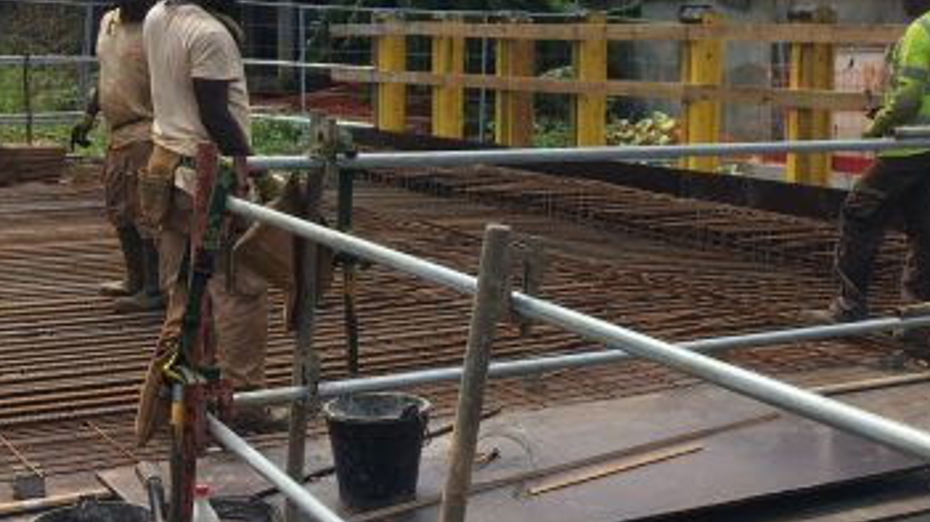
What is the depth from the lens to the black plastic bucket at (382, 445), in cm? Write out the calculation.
Opposite edges: (375, 392), (375, 511)
Physical size across the line of sight ≈ 33.7 cm
Apparent size = 511 - 392 = 119 px
Focal length ≈ 1570 px
Depth = focal length · physical size / apparent size = 1570 · 33.7 / 119 = 444.6 cm
